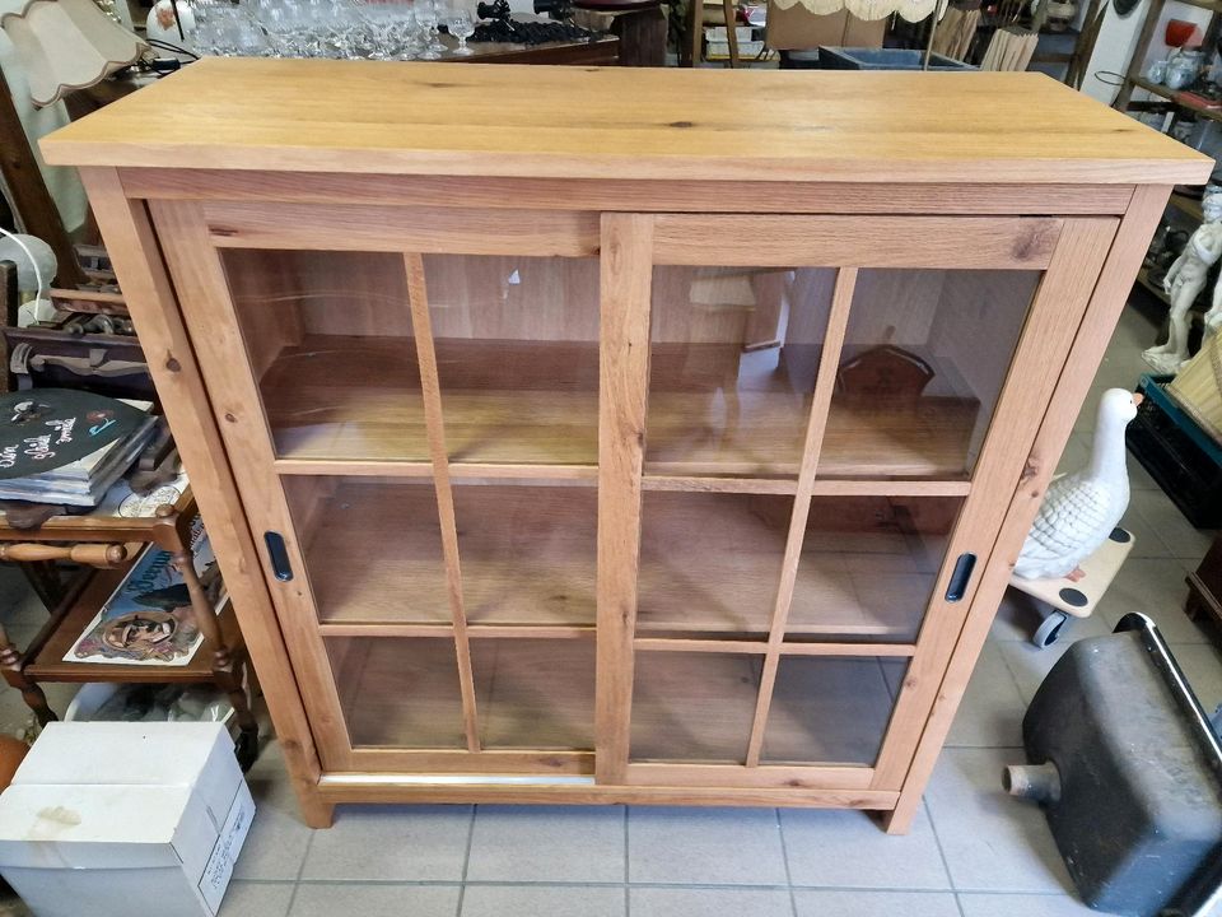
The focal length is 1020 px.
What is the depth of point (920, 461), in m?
1.14
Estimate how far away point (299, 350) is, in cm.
111.4
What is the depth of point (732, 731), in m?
1.41
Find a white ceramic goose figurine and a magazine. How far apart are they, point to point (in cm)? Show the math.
White ceramic goose figurine: at (1083, 501), depth ≈ 164.1 cm
Magazine: at (152, 611), depth ≈ 150.3 cm
Offset across the image ≈ 144.4 cm
Depth offset = 164.1 - 150.3 = 13.8 cm
Distance = sqrt(offset across the image^2 + depth offset^2) = sqrt(144.4^2 + 13.8^2) = 145.1 cm
